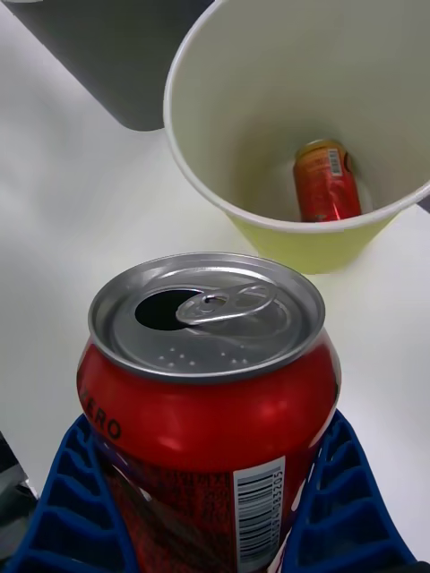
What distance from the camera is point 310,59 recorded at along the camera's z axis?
314 mm

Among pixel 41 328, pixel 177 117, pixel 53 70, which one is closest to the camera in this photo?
pixel 177 117

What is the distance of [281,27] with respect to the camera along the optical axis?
284 millimetres

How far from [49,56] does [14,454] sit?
0.699 metres

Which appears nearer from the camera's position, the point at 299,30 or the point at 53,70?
the point at 299,30

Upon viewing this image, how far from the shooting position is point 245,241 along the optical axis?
478 millimetres

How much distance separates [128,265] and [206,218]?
132 millimetres

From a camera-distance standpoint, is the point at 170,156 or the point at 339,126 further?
the point at 170,156

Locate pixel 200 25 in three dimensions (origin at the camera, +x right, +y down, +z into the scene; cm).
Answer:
(-0.8, -18.8, 24.7)

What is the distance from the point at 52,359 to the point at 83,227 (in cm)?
20.3

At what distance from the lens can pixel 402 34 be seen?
26.7 centimetres

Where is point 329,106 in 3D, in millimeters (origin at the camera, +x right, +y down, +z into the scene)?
(122, -190, 361)

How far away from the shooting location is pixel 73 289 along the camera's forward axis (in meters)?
0.522

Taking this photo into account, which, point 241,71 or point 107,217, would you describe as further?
point 107,217

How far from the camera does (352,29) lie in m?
0.282

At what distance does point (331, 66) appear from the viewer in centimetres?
31.8

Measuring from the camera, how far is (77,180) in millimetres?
573

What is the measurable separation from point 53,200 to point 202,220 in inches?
10.21

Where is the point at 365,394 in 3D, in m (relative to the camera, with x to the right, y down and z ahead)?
(0.179, 0.122, 0.404)

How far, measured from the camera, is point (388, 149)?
1.136 feet

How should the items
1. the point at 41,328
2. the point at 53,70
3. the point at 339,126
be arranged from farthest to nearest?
the point at 53,70 > the point at 41,328 > the point at 339,126

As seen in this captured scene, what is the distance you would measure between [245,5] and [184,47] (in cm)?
6.2

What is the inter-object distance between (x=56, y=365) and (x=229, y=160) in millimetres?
362
